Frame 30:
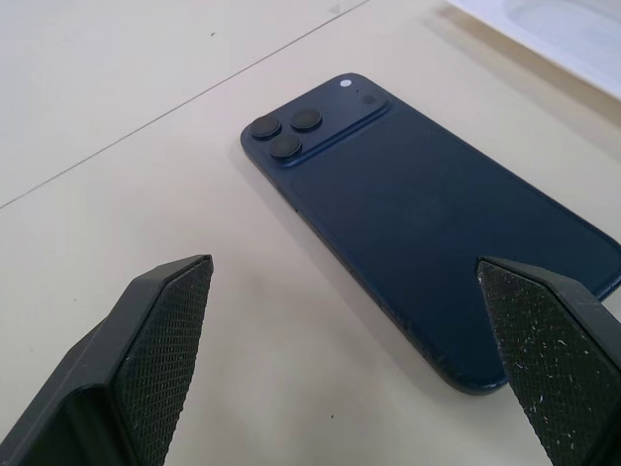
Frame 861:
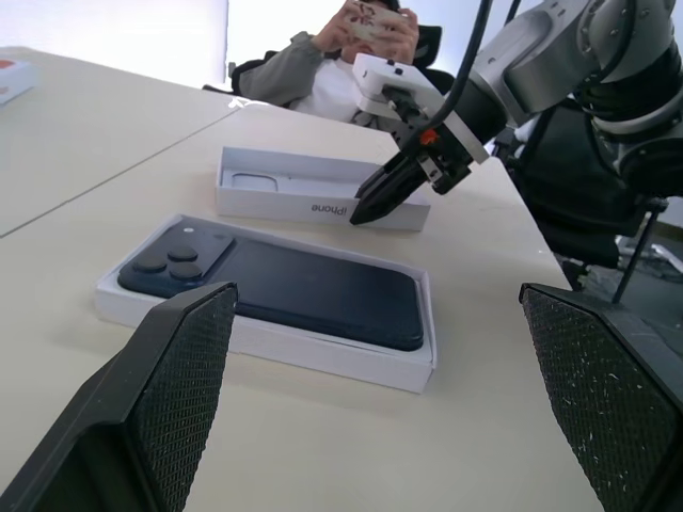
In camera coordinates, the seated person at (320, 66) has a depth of 93.2 centimeters.
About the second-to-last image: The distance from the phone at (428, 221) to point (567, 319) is 8.5 centimeters.
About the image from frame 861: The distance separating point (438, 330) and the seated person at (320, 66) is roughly 83.1 centimeters.
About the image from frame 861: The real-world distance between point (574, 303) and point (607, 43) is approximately 25.7 centimeters.
